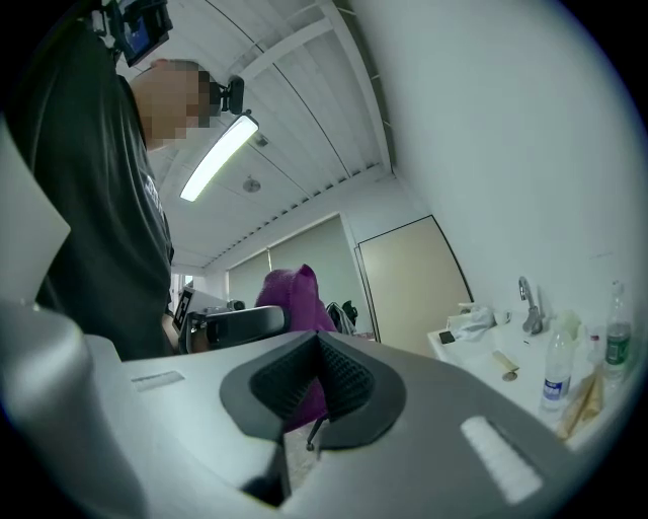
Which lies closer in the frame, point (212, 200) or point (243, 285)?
point (212, 200)

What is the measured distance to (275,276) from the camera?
0.516ft

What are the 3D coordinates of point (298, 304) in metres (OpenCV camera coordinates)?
(-0.024, 0.046, 0.139)

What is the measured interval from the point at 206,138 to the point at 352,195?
2.100 meters

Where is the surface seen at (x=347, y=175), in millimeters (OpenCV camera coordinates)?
(387, -1250, 2240)

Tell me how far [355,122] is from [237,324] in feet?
6.833

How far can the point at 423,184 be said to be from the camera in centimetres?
135.3

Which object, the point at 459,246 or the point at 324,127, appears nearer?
the point at 459,246

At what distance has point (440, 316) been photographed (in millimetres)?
1115

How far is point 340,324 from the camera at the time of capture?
127.4 cm

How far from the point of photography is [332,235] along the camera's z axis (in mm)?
2594

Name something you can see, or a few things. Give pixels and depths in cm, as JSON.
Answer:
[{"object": "cloth", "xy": [286, 293], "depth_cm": 14.3}]

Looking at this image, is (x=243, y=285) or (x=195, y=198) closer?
(x=195, y=198)

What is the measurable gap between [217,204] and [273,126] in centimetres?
148.1

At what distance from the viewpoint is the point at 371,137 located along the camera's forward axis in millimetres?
1628

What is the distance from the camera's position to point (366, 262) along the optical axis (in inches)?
66.46

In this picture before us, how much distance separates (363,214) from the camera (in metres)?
2.219

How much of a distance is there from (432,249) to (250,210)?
268.9 centimetres
